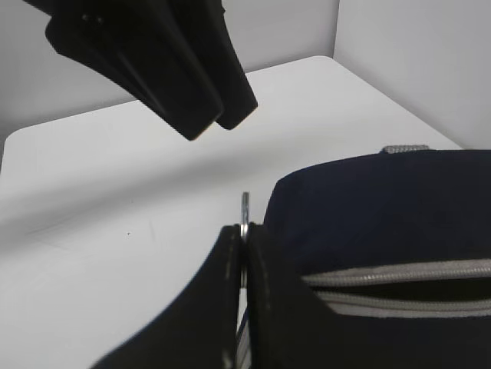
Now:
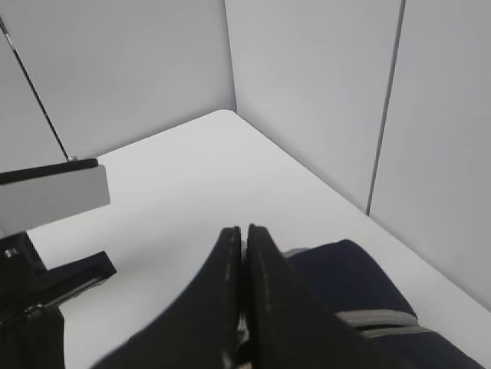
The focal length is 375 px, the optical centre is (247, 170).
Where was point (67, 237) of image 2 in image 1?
[170, 151]
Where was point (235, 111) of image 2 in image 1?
[332, 57]
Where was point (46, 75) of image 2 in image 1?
out of view
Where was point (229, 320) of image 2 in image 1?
on the gripper
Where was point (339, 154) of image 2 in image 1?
[472, 98]
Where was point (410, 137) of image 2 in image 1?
out of view
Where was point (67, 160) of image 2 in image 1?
hidden
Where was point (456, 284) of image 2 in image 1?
out of view
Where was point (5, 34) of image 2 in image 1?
out of view
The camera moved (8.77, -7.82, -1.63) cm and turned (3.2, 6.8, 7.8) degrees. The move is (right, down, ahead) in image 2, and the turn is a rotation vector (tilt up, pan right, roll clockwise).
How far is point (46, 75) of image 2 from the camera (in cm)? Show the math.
Same point in image 1: out of view, so can't triangulate
Depth ~ 62.1 cm
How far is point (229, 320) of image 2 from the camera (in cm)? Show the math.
Same point in image 1: it moves with the camera, so can't triangulate
Depth ~ 7.0 cm
